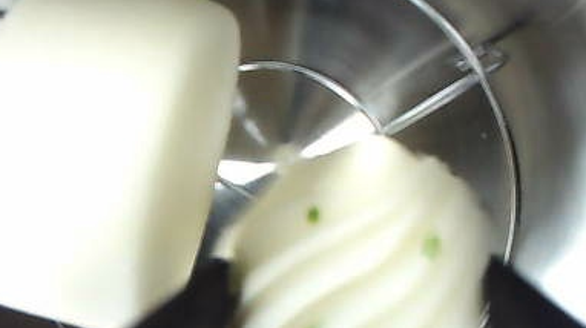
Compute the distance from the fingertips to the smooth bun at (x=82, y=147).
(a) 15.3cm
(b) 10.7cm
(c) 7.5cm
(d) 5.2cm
(d)
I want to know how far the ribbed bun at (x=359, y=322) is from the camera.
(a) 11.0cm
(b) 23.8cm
(a)
